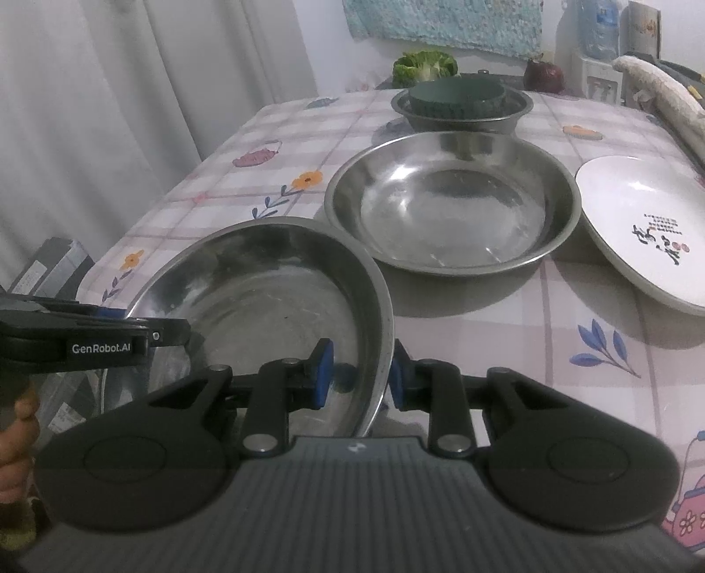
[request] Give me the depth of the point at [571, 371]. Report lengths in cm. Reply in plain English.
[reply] That's 15.0 cm.
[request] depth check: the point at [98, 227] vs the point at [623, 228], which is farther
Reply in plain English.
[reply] the point at [98, 227]
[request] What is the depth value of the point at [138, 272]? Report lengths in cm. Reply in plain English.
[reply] It's roughly 29.2 cm from the lens.
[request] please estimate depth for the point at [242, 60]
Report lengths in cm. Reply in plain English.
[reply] The point at [242, 60] sits about 139.8 cm away.
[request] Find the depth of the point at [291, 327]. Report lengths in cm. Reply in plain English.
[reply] 18.1 cm.
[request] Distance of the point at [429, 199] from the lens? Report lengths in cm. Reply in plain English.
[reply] Looks like 27.8 cm.
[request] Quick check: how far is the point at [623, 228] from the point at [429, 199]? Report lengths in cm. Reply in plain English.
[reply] It's about 17.2 cm.
